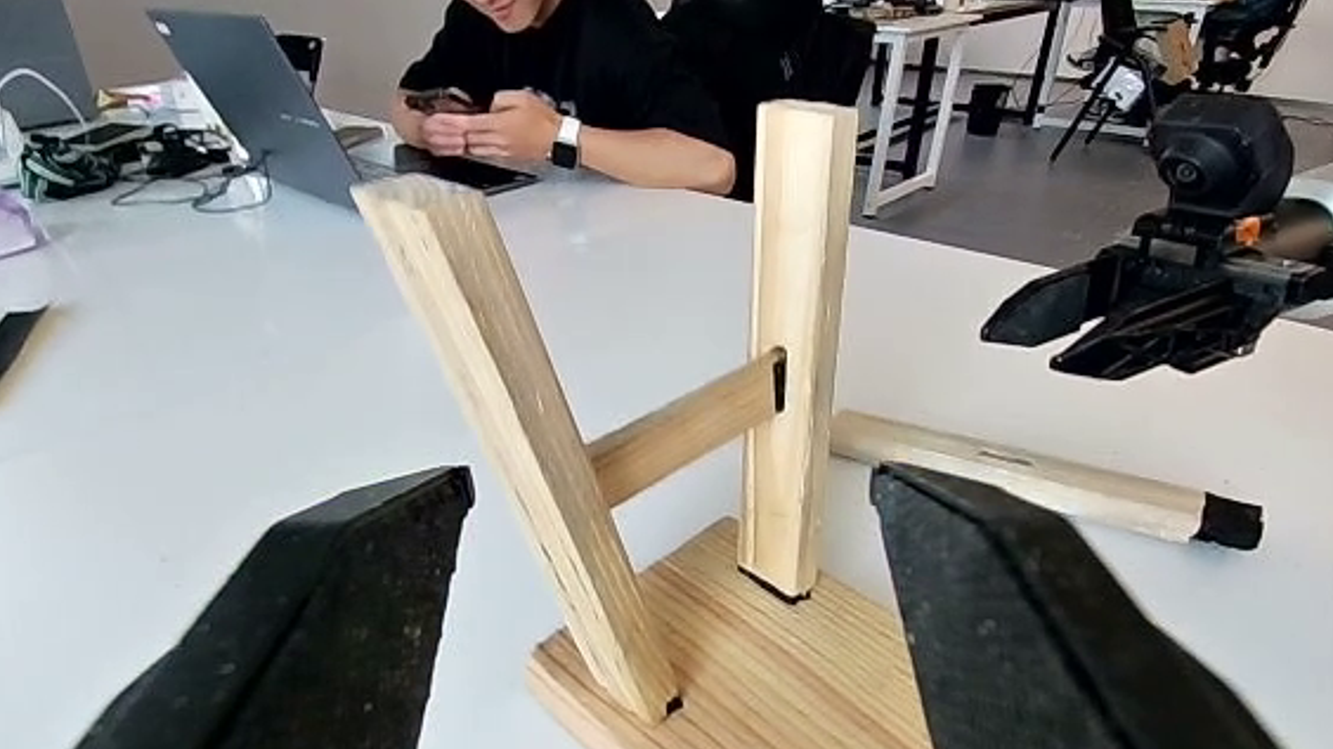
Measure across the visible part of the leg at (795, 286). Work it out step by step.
True size ≈ 20.3 cm
Endpoints: (774, 590), (809, 105)
Apparent size = √((809 − 774)² + (590 − 105)²) = 486 px
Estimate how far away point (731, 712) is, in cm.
28.2
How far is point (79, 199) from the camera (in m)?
0.950
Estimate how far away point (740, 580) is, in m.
0.342
